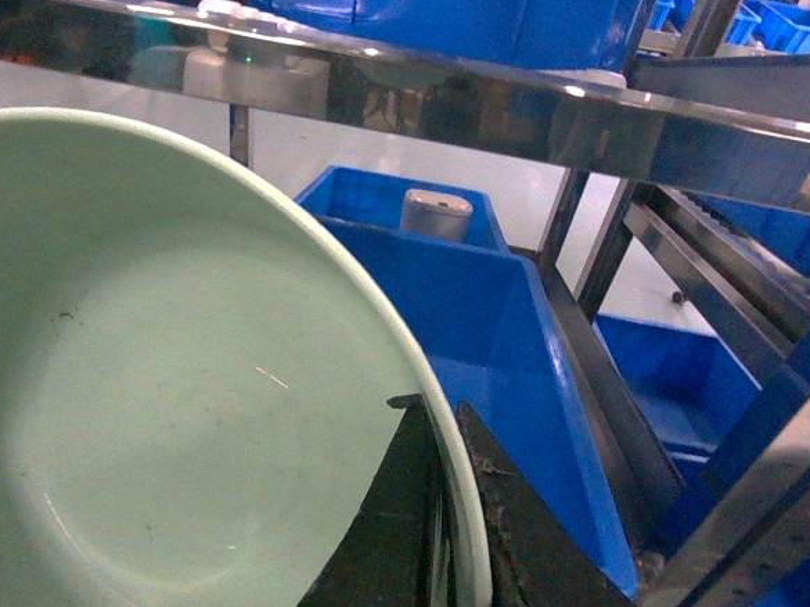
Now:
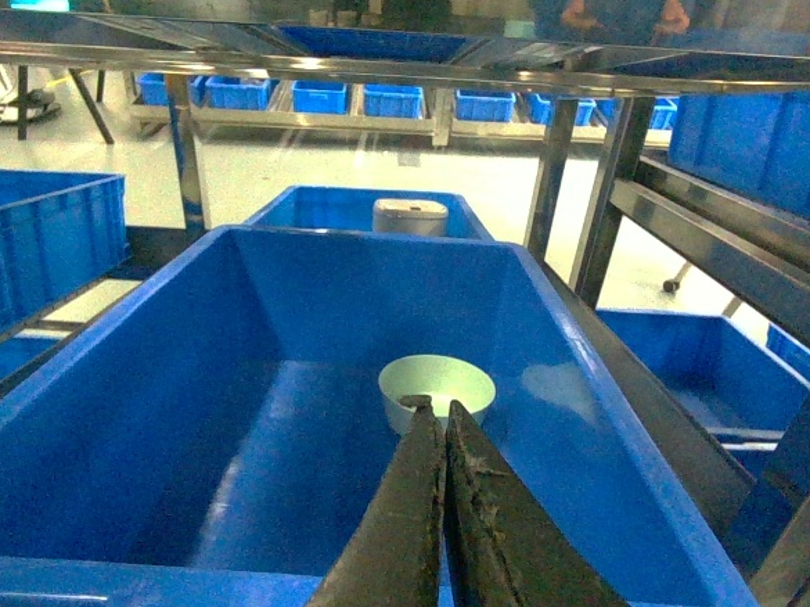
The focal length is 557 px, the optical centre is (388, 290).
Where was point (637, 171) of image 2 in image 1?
[653, 197]
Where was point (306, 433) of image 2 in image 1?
hidden
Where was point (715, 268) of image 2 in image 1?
[699, 304]
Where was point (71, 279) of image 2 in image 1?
hidden
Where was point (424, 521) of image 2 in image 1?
on the gripper
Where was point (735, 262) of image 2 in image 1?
[716, 303]
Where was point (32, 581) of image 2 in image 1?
hidden
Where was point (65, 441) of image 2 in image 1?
hidden
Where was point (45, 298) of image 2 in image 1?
hidden
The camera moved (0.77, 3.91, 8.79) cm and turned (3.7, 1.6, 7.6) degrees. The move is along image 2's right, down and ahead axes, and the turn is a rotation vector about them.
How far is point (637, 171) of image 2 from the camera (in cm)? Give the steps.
In image 1: (653, 197)
Lens distortion: small
Without the rotation = (653, 197) rotated by (-3.7, -1.6, -7.6) degrees = (620, 202)
Parallax in y = 202 - 171 = 31 px
Pixels from centre = 202 - 290 = -88 px
Depth = (focal length * move down - pixels from centre * move ahead) / parallax = (557 * 3.91 - (-88) * 8.79) / 31 = (2177.87 - (-773.52)) / 31 = 2951.39 / 31 = 95.2 cm
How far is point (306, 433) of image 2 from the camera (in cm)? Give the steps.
In image 1: hidden, so can't triangulate
Depth ~ 55.9 cm
